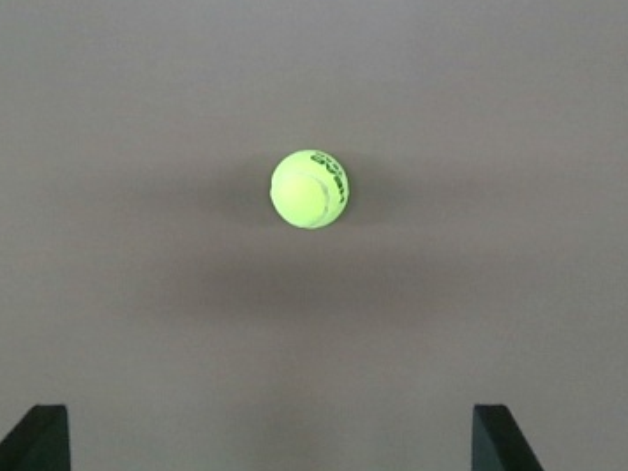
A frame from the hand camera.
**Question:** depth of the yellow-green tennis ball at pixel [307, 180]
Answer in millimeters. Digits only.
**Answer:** 563

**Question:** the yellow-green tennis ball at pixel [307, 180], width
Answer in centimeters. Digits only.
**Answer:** 6.5

